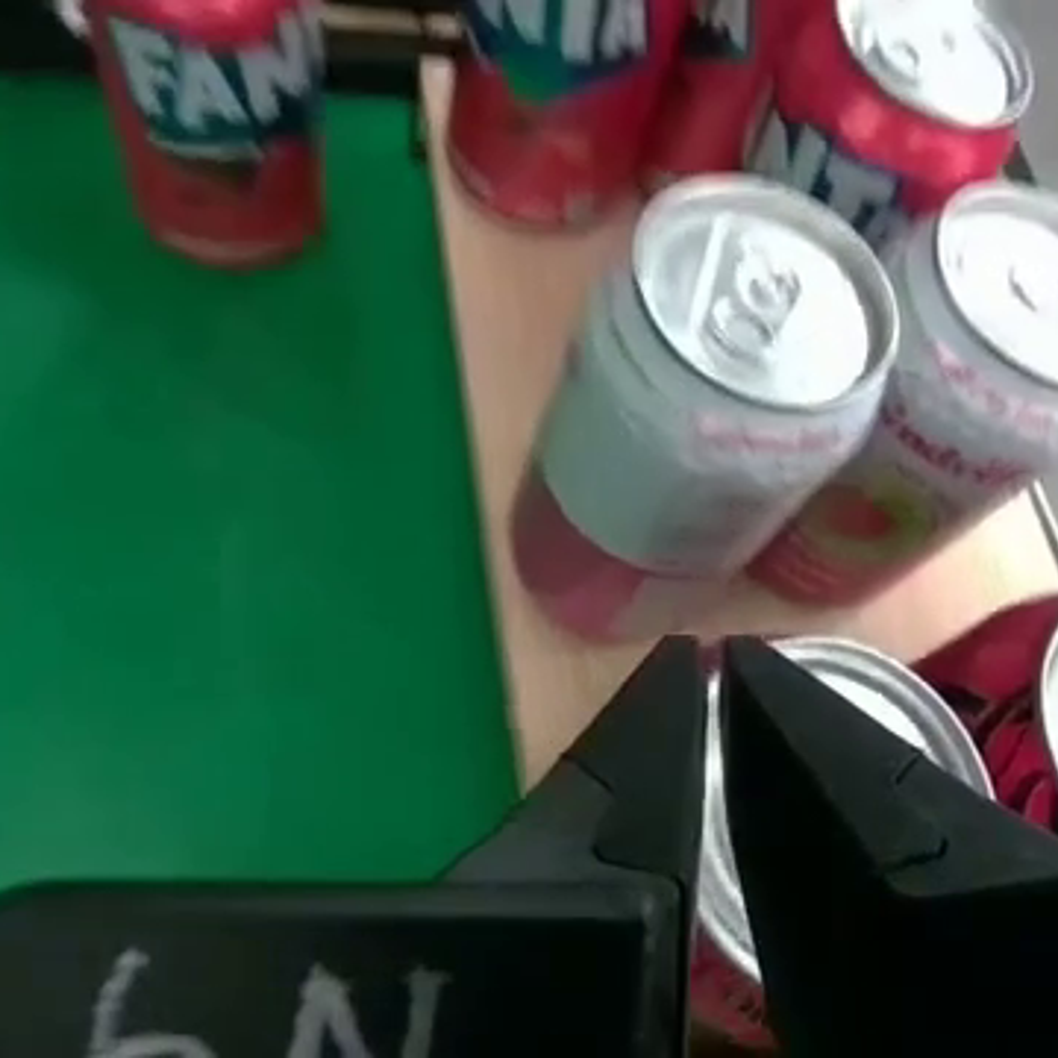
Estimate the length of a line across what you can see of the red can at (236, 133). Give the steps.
Physical size: about 5.8 cm
Edge pixels: (119, 133), (315, 133)
Size in pixels = 315 - 119 = 196 px
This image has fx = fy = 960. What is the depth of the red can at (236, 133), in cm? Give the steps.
Distance from the camera = focal length * physical size / size in pixels = 960 * 5.8 / 196 = 28.4 cm
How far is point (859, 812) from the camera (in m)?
0.07
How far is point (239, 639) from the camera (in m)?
0.29
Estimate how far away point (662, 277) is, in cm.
17.8
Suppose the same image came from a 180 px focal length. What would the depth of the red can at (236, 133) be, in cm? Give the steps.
Distance from the camera = focal length * physical size / size in pixels = 180 * 5.8 / 196 = 5.3 cm
